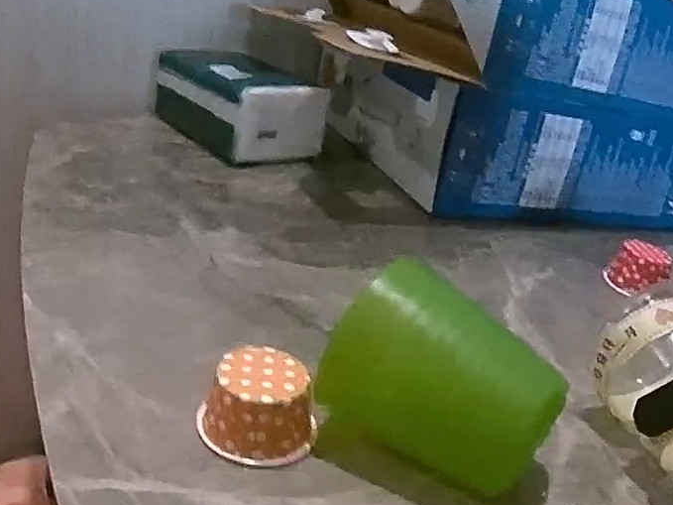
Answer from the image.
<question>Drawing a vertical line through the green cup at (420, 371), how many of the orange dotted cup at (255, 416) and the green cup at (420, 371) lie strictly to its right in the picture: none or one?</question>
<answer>None</answer>
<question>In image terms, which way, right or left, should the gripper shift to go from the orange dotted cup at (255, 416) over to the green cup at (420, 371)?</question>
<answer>Right</answer>
